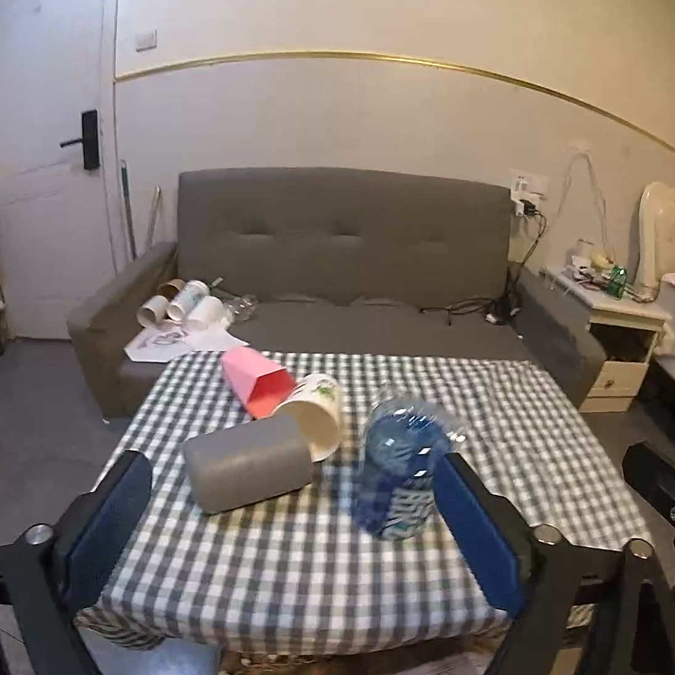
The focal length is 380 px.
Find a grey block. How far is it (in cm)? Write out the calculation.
Pixel: (259, 459)
Endpoints: (189, 479), (307, 447)
Size in the image = √((307 − 189)² + (479 − 447)²) = 122 px
Real size ≈ 10.2 cm
Distance = focal length × real size ÷ size in the image = 380 × 10.2 ÷ 122 = 31.8 cm
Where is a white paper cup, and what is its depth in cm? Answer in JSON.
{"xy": [314, 401], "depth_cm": 35.2}
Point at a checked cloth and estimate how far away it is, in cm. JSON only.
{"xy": [283, 574], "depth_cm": 26.3}
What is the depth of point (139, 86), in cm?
109.1
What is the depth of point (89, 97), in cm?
110.8
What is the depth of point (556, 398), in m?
0.454
